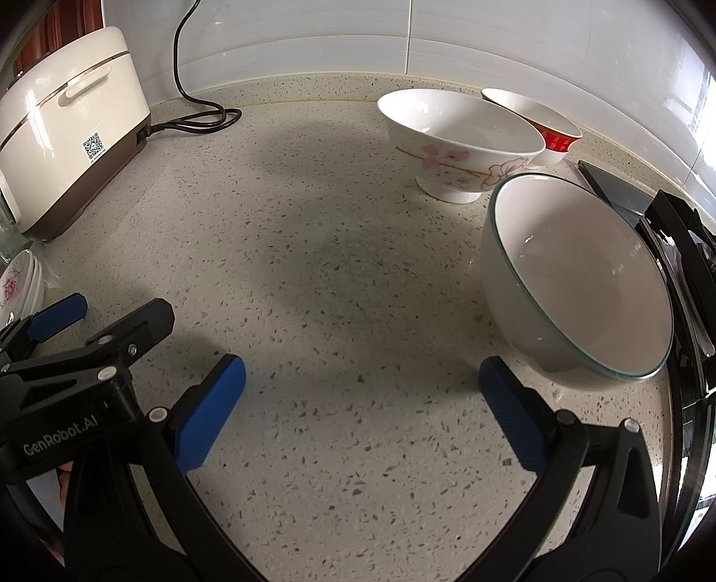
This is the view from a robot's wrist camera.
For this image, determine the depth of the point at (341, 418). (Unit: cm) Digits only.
10.1

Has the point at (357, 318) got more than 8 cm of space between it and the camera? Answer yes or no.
yes

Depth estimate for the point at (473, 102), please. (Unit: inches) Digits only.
6.6

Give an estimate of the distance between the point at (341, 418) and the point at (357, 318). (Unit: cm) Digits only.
4.7

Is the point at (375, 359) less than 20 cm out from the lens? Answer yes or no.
yes

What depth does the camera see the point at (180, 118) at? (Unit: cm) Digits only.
29.5

